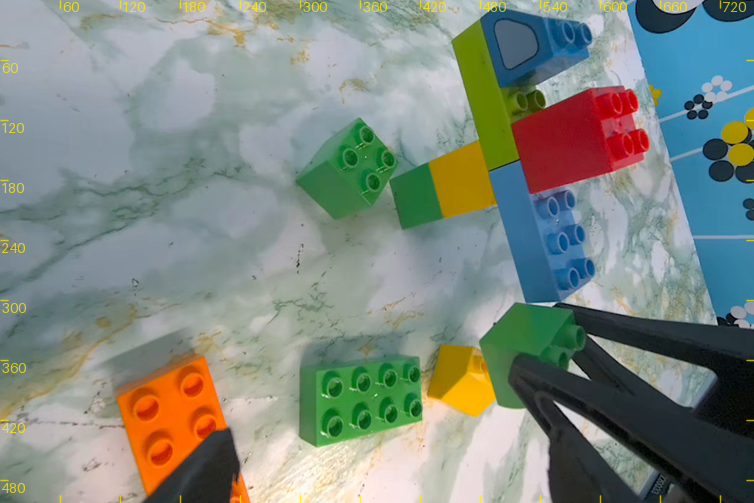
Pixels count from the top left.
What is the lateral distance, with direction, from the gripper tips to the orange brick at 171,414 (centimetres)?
8.1 cm to the left
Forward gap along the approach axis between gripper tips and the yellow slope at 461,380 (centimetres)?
11.1 cm
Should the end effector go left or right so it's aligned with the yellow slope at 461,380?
right
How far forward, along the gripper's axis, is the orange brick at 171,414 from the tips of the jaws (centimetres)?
4.7 cm
